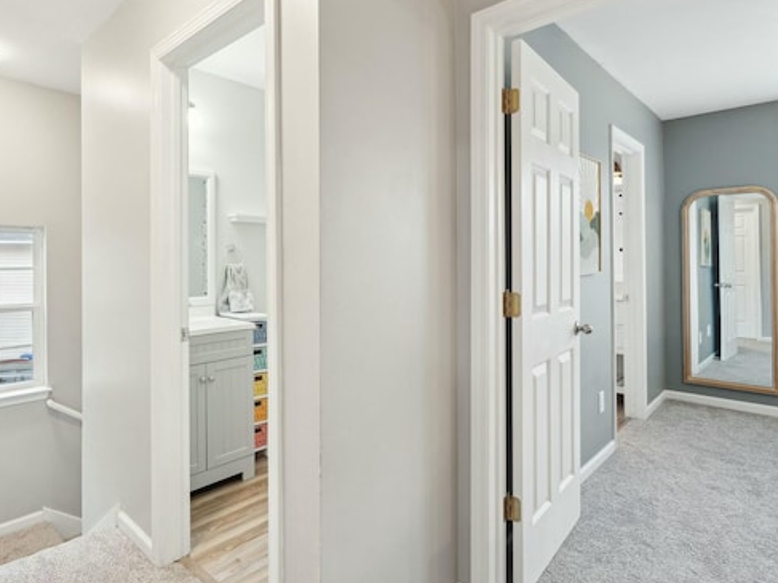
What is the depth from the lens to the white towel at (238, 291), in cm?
344.3
